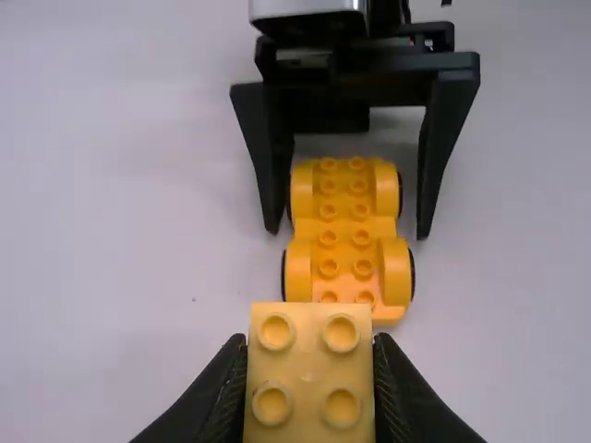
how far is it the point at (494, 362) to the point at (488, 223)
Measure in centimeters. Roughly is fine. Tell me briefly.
Close to 8 cm.

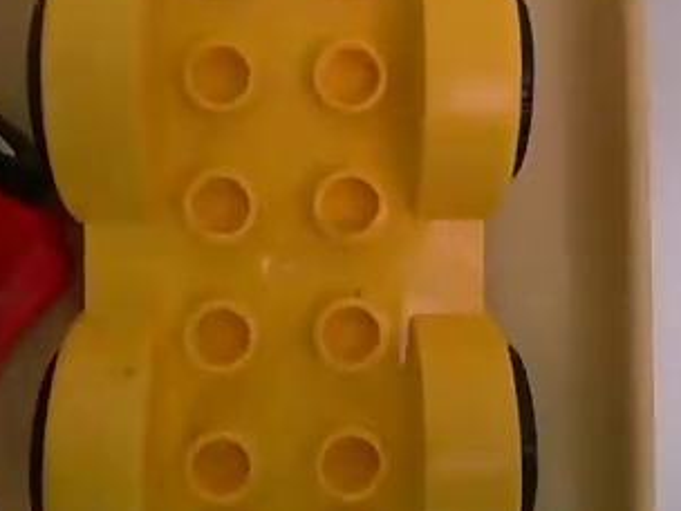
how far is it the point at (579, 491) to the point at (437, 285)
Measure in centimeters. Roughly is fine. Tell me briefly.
Close to 5 cm.

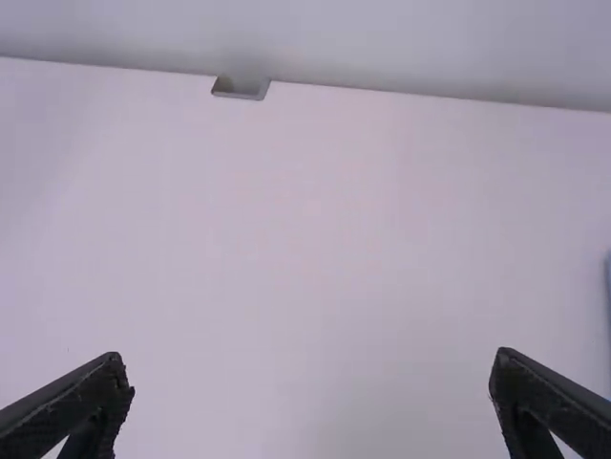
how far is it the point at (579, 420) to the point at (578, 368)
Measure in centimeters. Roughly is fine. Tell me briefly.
Close to 26 cm.

